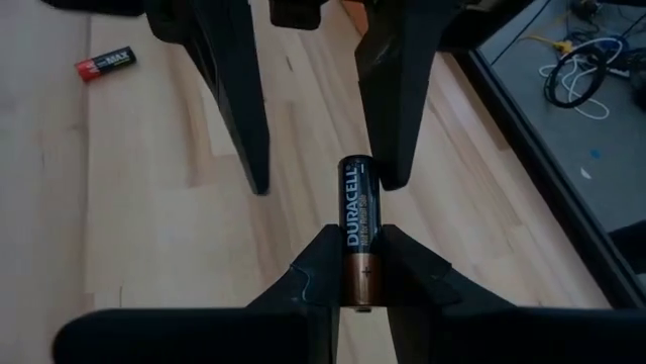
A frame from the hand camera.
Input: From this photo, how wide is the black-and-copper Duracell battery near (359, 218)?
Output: 0.4 inches wide.
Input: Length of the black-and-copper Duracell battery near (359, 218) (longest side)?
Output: 1.9 inches, roughly.
